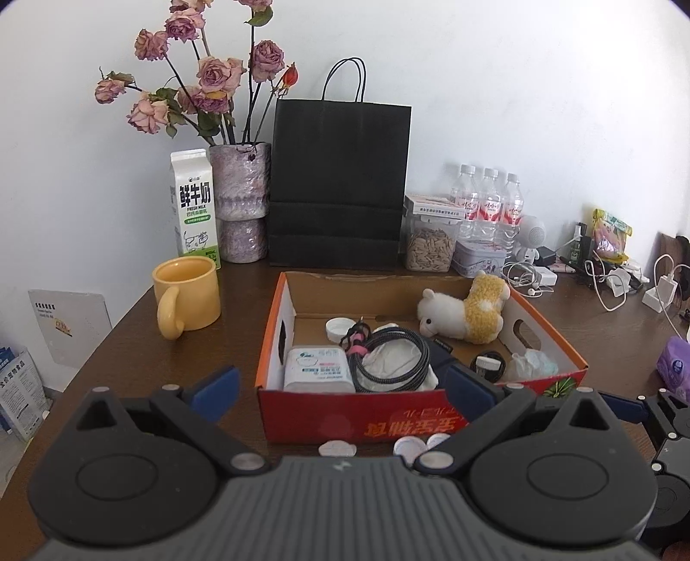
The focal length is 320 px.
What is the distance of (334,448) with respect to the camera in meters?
0.25

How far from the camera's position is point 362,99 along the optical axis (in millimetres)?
549

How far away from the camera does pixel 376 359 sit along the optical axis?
0.34 metres

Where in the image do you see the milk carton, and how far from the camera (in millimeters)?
[195, 205], 520 millimeters

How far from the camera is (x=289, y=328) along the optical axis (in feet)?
1.31

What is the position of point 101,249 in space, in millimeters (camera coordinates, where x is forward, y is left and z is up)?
(705, 669, 106)

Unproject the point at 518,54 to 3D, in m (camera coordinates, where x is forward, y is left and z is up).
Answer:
(0.538, -0.424, 0.565)

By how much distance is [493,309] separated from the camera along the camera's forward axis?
0.39 m

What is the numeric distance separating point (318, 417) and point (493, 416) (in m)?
0.19

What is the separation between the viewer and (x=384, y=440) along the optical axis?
0.869ft

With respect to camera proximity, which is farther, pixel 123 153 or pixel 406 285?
pixel 123 153

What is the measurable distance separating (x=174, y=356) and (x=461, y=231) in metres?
0.62

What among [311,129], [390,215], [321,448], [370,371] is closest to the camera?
[321,448]

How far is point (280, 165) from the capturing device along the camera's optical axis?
557 millimetres

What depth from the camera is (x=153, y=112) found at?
38.6 centimetres

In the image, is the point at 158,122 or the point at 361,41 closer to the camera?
the point at 158,122

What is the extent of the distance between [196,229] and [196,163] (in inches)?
4.78

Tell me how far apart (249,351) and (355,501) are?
0.36 meters
